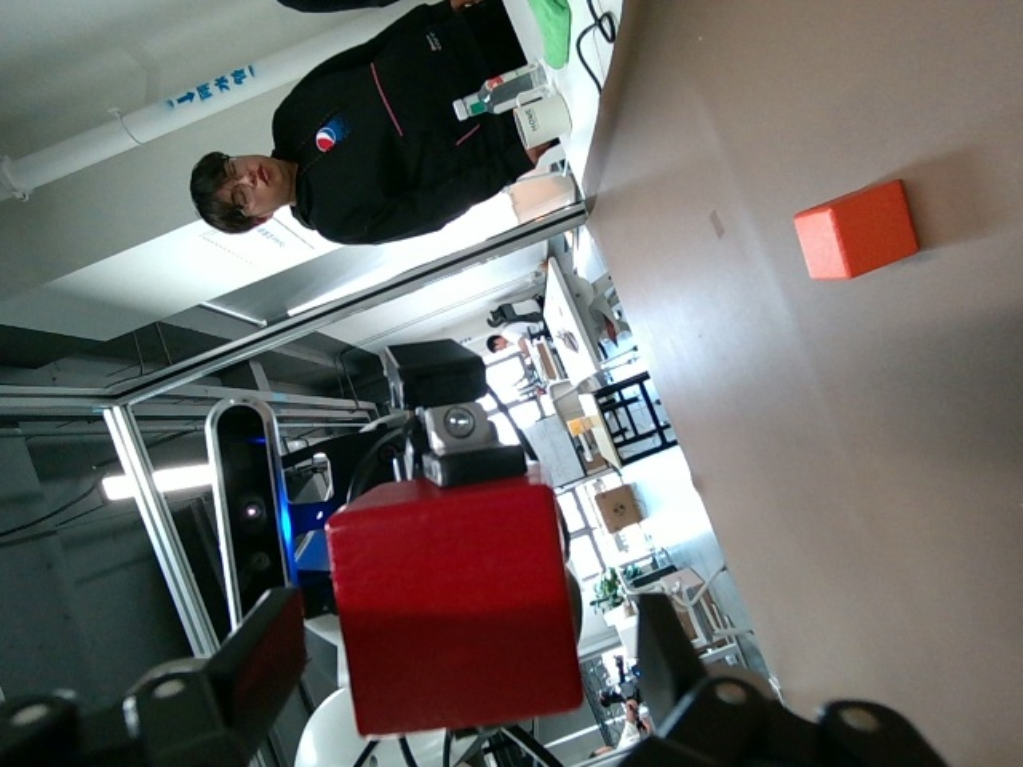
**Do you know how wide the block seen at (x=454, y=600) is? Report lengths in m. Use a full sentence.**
The block seen at (x=454, y=600) has a width of 0.052 m.

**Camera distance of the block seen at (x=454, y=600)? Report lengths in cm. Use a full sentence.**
The depth of the block seen at (x=454, y=600) is 13.5 cm.

